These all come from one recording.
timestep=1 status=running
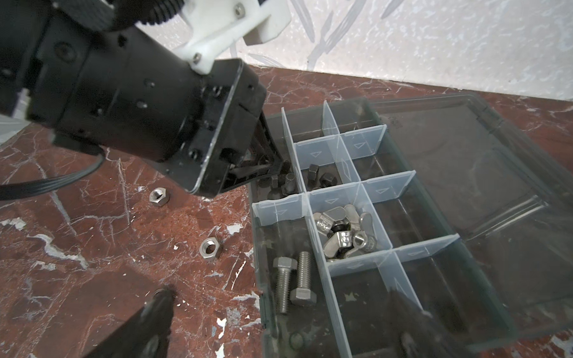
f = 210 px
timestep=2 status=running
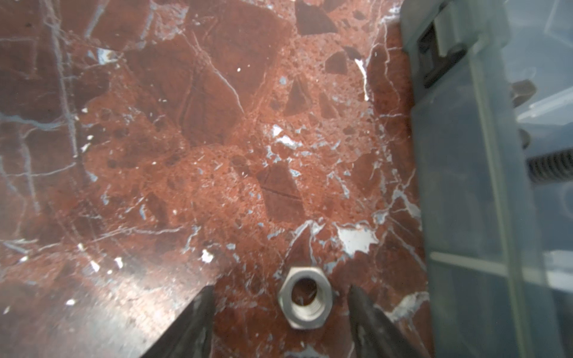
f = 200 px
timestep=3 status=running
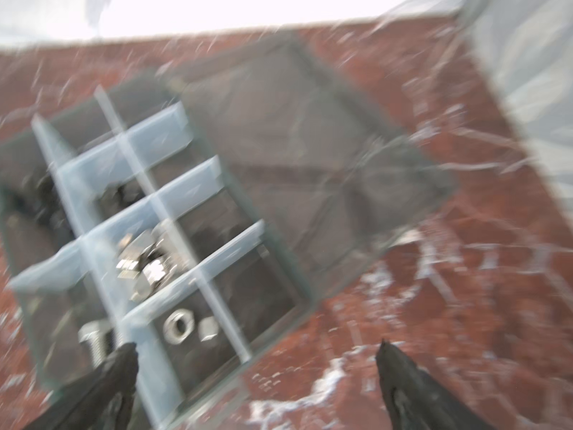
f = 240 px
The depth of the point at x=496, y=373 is 23 cm.
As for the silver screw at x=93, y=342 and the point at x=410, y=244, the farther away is the point at x=410, y=244.
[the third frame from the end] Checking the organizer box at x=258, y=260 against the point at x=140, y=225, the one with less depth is the organizer box at x=258, y=260.
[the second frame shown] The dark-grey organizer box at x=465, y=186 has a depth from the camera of 8 cm.
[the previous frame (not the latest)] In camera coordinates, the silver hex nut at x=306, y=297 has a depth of 10 cm.
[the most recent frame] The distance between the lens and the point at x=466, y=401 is 22 cm.
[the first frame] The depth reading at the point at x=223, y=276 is 25 cm.
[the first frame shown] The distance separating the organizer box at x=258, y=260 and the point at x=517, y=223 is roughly 31 cm.
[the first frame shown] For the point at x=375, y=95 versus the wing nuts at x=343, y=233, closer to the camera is the wing nuts at x=343, y=233.
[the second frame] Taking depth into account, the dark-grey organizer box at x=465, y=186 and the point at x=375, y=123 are 6 cm apart.
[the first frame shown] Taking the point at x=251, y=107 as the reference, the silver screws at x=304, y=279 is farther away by 12 cm.
